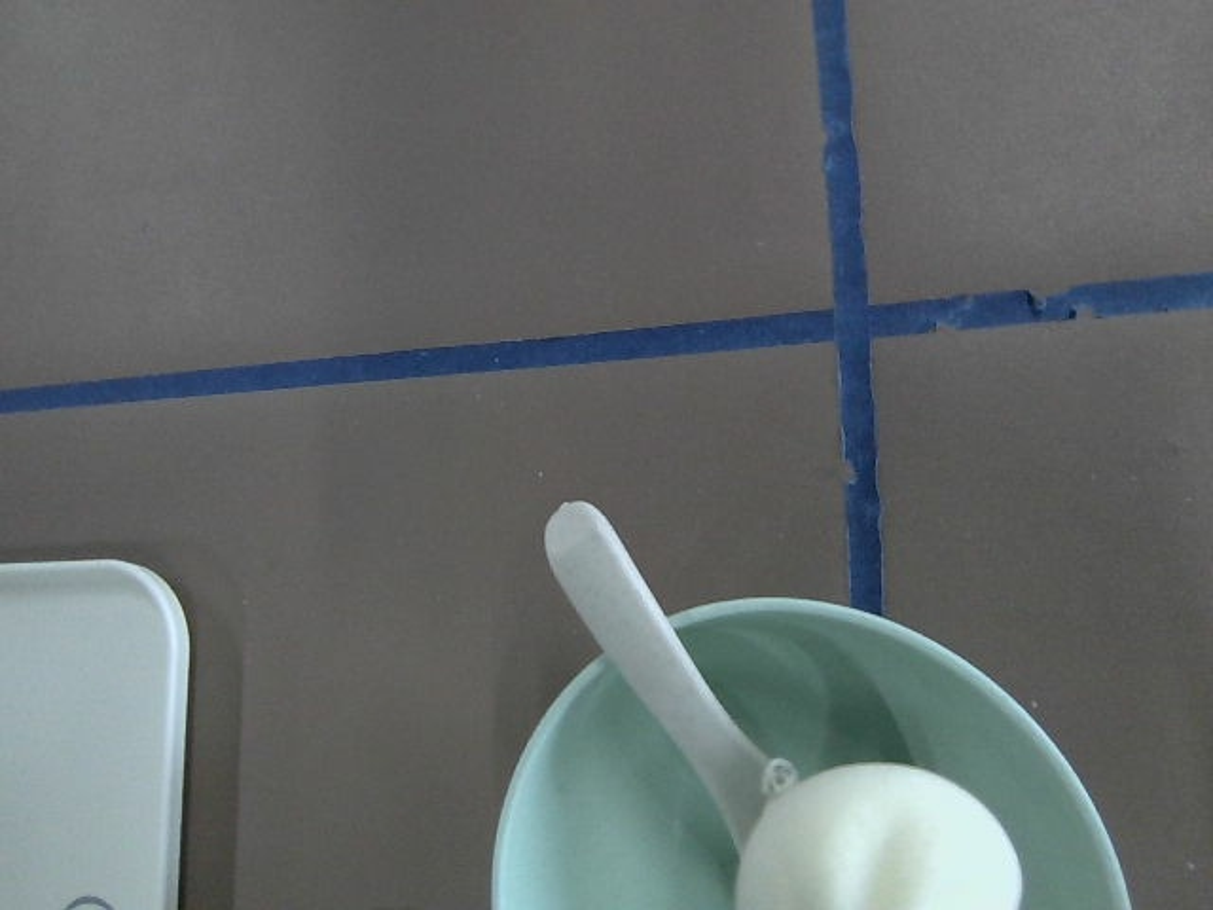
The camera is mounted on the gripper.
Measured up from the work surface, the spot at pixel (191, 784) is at 0.0 cm.
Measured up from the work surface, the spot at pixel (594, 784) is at 3.4 cm.
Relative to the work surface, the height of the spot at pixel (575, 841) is 3.5 cm.
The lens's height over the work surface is 26.1 cm.
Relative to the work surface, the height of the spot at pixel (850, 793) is 6.3 cm.
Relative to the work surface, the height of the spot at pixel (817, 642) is 4.5 cm.
